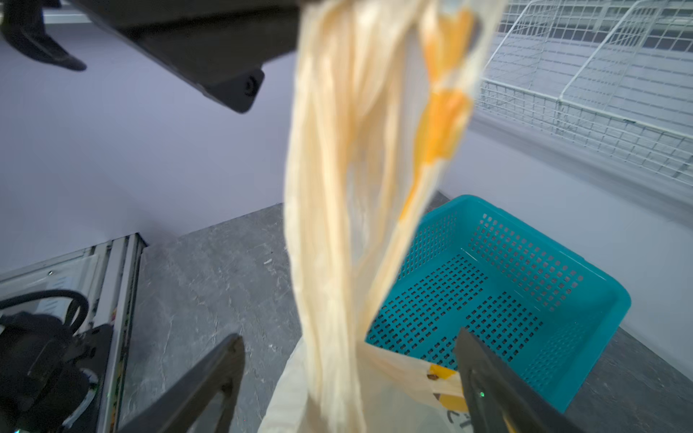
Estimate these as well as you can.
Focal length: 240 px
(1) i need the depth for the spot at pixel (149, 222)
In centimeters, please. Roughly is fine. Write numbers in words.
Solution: fifty-five centimetres
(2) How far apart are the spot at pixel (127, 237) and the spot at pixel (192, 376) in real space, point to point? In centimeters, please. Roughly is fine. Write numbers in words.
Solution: sixty-six centimetres
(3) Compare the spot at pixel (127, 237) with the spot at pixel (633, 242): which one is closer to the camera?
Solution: the spot at pixel (633, 242)
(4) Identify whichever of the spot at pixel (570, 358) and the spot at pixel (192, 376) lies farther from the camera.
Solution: the spot at pixel (570, 358)
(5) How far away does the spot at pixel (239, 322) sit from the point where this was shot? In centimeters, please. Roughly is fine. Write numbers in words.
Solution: forty centimetres
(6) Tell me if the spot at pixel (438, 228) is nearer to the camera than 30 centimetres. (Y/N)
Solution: N
